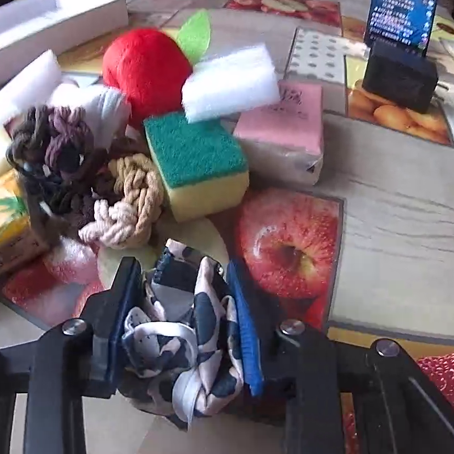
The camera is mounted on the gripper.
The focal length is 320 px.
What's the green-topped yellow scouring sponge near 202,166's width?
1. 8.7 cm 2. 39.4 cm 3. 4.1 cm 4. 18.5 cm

3

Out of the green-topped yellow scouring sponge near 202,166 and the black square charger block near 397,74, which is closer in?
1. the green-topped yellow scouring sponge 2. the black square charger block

1

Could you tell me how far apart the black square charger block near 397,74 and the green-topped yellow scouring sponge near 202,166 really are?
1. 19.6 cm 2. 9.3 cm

1

